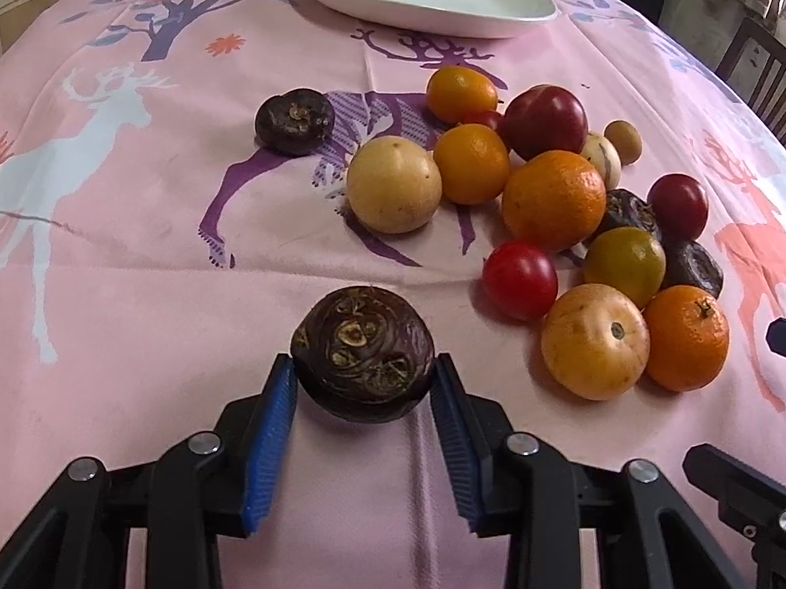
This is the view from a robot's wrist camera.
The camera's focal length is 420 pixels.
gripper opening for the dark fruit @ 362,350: 0.040 m
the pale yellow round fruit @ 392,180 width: 0.038 m
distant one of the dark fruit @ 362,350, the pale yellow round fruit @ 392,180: the pale yellow round fruit
